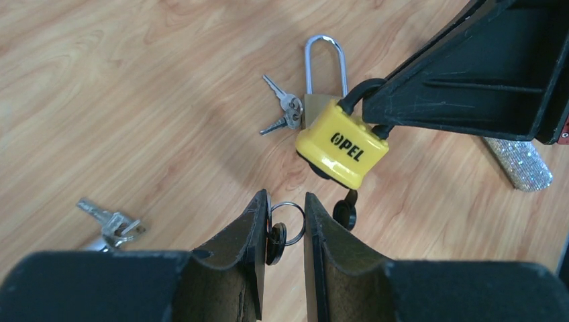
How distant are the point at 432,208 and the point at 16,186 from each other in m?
0.374

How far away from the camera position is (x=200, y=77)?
254 millimetres

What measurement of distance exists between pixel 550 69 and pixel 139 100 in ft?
0.844

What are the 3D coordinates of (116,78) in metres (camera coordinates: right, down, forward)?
(-0.138, -0.068, 0.229)

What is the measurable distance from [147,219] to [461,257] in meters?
0.334

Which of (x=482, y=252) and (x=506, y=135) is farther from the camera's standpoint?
(x=482, y=252)

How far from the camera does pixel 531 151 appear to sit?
0.350 metres

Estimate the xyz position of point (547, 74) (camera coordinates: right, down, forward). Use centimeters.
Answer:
(11.0, -3.8, 12.3)

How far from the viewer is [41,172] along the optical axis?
0.660 ft

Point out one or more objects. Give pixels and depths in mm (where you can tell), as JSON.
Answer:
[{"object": "yellow padlock", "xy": [343, 151], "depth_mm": 170}, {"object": "black-headed key", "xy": [275, 236]}]

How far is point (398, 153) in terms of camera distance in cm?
32.1

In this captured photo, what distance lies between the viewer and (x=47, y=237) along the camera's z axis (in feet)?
0.646

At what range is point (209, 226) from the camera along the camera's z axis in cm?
23.7

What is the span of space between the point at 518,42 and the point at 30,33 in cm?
30.9

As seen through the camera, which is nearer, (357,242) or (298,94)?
(357,242)

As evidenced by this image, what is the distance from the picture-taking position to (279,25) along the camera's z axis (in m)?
0.292

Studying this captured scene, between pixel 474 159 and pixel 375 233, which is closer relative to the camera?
pixel 375 233

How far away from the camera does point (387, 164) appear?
314mm
